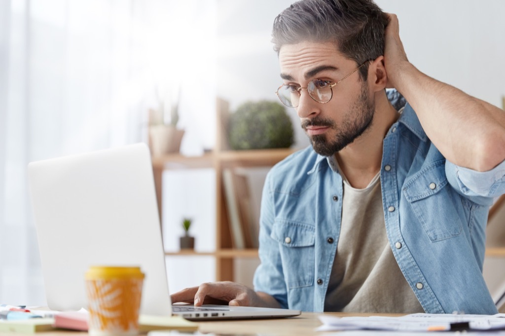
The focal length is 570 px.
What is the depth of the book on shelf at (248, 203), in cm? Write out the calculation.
Edge pixels: (245, 167), (245, 248)
Physical span ≈ 37.2 cm
Apparent span = 248 - 167 = 81 px
Depth = focal length * physical span / apparent span = 570 * 37.2 / 81 = 261.8 cm
